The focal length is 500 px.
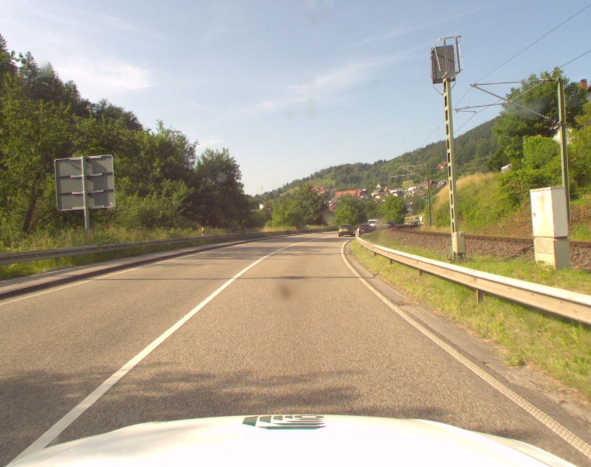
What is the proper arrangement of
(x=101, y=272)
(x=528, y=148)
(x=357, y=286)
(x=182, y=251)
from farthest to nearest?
(x=528, y=148)
(x=182, y=251)
(x=101, y=272)
(x=357, y=286)

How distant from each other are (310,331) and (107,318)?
355cm

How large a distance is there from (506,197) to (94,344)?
35.6m

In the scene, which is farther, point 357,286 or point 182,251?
point 182,251

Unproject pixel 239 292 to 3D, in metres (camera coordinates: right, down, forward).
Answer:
(-1.33, 1.35, 11.53)

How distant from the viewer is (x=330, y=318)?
8.32 m

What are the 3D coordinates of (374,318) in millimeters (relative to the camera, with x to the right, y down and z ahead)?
(1287, 1405, 8416)

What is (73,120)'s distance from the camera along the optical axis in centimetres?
2891

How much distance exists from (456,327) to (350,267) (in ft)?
36.9

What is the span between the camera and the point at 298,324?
25.7ft

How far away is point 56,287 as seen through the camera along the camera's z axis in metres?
12.2

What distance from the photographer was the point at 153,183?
1777 inches

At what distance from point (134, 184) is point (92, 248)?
23.5 m

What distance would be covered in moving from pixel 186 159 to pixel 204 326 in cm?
3893

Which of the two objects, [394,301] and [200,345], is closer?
[200,345]

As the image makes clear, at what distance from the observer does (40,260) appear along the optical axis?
15.3 m

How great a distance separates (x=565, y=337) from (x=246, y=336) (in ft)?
12.9

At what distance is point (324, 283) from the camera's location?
44.5ft

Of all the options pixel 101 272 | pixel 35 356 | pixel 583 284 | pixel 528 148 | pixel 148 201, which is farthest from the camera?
pixel 528 148

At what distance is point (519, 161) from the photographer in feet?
175

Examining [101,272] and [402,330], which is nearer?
[402,330]

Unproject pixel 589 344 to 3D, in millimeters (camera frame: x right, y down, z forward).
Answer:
(3044, 1143, 5329)

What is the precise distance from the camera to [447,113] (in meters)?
14.4
